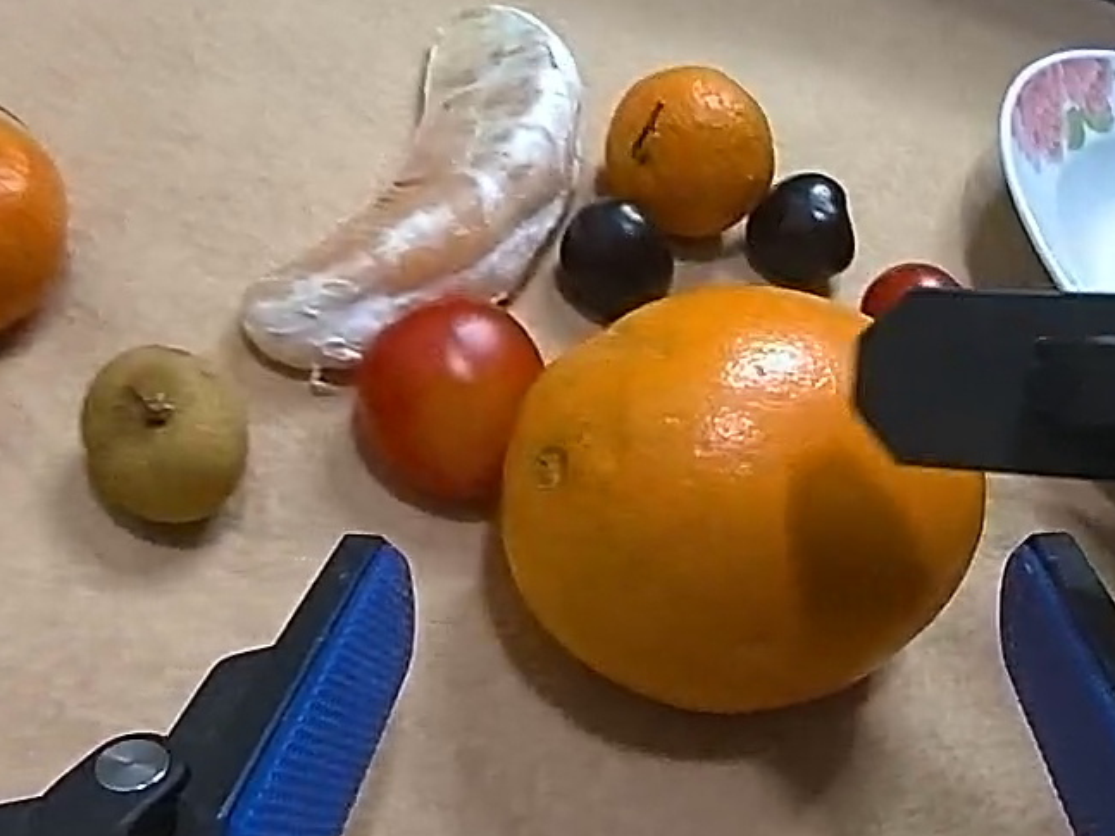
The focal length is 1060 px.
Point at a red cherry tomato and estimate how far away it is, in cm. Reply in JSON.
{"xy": [447, 397], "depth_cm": 16.1}
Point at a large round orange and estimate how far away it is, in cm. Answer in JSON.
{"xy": [740, 499], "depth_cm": 12.9}
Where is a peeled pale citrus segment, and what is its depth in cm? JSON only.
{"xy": [438, 219], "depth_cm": 18.4}
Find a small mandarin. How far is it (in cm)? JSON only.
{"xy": [688, 147], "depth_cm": 21.7}
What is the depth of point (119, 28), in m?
0.212
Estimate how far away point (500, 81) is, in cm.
22.0
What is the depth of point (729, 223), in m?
0.227
